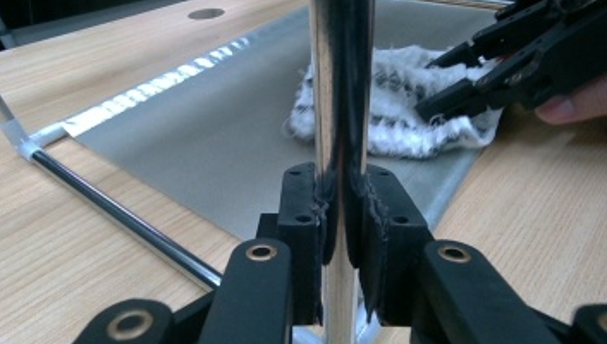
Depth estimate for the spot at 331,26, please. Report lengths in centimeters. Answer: Roughly 6.2 centimeters.
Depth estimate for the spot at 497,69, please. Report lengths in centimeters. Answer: Roughly 21.4 centimeters.
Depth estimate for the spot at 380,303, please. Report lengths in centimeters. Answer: Roughly 7.9 centimeters.
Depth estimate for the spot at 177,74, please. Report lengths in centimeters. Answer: Roughly 34.4 centimeters.
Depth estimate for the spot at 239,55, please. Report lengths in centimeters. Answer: Roughly 38.3 centimeters.
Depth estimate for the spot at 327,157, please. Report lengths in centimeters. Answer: Roughly 7.7 centimeters.
